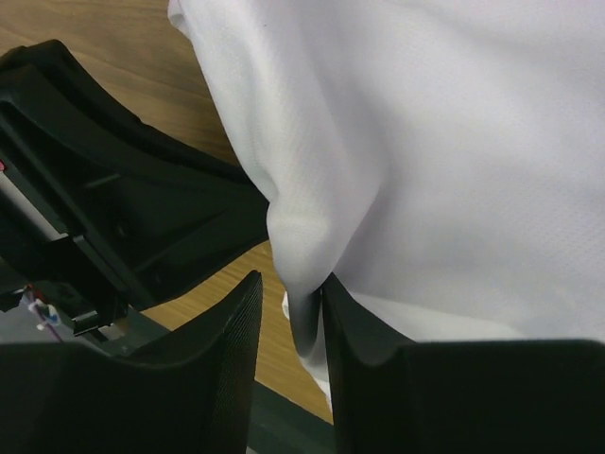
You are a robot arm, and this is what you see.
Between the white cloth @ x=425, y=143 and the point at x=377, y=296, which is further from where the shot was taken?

The farther one is the point at x=377, y=296.

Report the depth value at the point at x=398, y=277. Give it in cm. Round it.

About 18 centimeters.

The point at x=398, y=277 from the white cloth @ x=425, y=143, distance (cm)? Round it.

I get 7 centimeters.

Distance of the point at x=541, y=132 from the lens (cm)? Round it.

13 centimeters.

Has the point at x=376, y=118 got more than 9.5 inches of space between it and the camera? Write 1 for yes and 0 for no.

0

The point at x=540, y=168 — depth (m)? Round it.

That's 0.13 meters.

